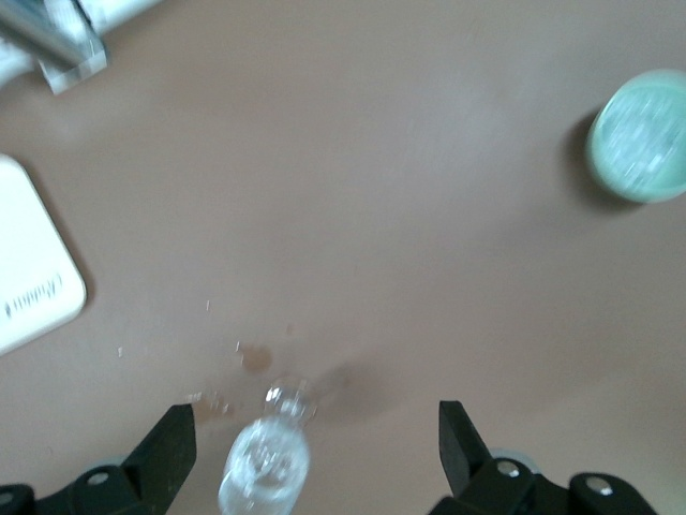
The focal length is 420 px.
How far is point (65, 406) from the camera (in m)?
0.549
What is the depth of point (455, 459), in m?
0.127
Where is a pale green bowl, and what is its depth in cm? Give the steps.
Location: (637, 136)
Edges: (636, 77), (636, 201)
Span in pixels = 201 − 77 = 124 px
True span ≈ 14.0 cm
Depth = focal length × true span ÷ span in pixels = 420 × 14.0 ÷ 124 = 47.4 cm
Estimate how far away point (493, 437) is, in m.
0.537
